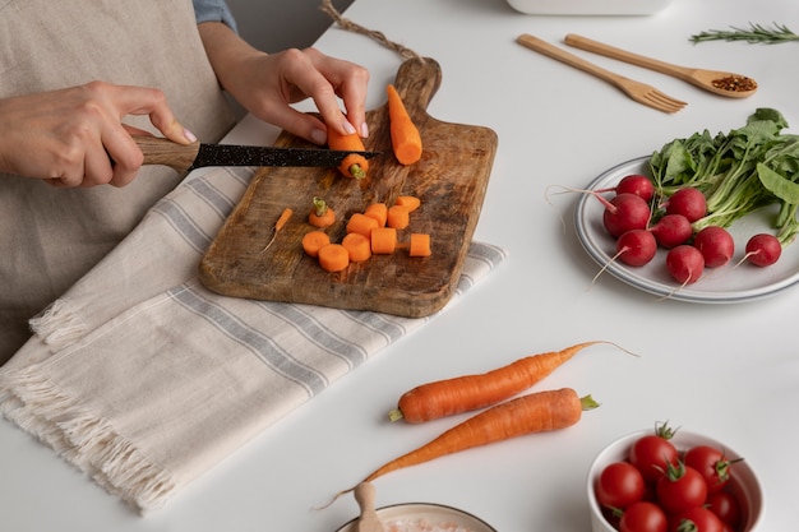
From one end to the other, the spoon with spices at pixel (678, 72) is roughly 0.2 m.
In the comparison between the kitchen knife and the spoon with spices at pixel (678, 72), the closer to the camera is the kitchen knife.
A ruler laid along the whole carrot at pixel (497, 426) would read about 0.2 m.
Looking at the wooden fork and the whole carrot at pixel (497, 426), the camera sits closer to the whole carrot.
